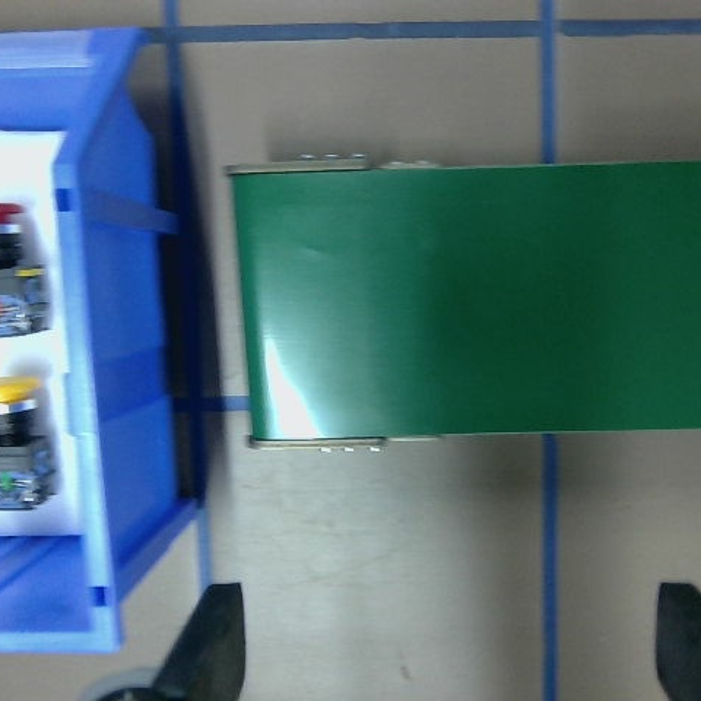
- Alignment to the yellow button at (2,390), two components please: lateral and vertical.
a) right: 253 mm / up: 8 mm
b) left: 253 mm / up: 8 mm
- b) left: 253 mm / up: 8 mm
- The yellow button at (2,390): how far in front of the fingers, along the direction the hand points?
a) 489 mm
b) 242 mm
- b) 242 mm
